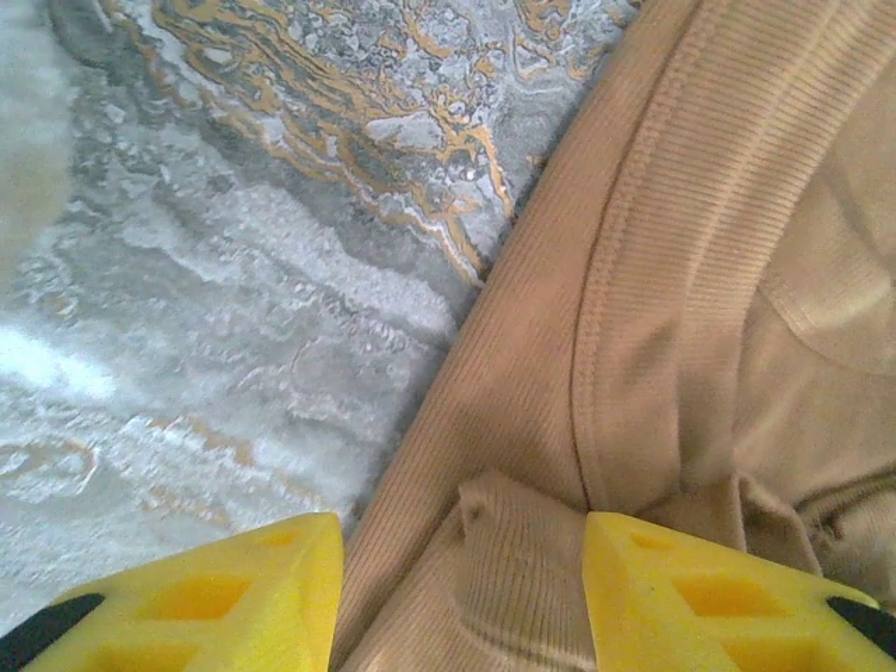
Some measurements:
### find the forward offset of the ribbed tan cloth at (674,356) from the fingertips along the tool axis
6.1 cm

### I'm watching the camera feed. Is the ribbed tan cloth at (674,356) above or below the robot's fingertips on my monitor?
above

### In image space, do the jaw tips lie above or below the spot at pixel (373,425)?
below

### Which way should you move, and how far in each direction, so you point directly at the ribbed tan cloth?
right 5.6 cm / up 0.4 cm

